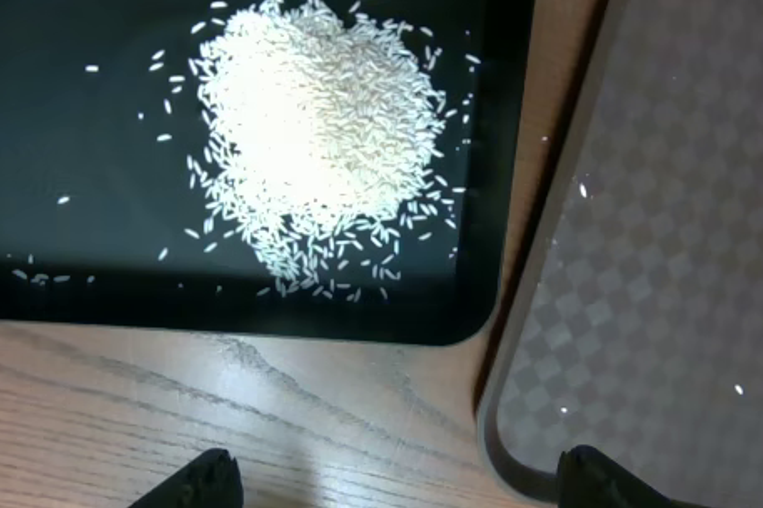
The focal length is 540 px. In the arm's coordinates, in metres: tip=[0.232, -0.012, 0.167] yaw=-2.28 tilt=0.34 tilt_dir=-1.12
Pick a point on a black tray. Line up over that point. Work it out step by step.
Black tray: at (2, 131)
Spot straight below the gripper: (342, 301)
Offset right in the picture ≈ -0.149 m
Offset up in the picture ≈ 0.079 m
Picture right, in the arm's axes = (cos(yaw), sin(yaw)) = (cos(-2.28), sin(-2.28)) = (-0.651, -0.759)
Picture up, in the arm's axes = (-sin(yaw), cos(yaw)) = (0.759, -0.651)
Move = offset right × picture right + offset up × picture up = -0.149 × (-0.651, -0.759) + 0.079 × (0.759, -0.651) = (0.157, 0.062) m
Target = tip + move = (0.232, -0.012) + (0.157, 0.062) = (0.389, 0.050) m
Distance to move = √(0.157² + 0.062²) = 0.169 m
Lined up to begin with (within 0.02 m)? 0.169 ≥ 0.02, so no
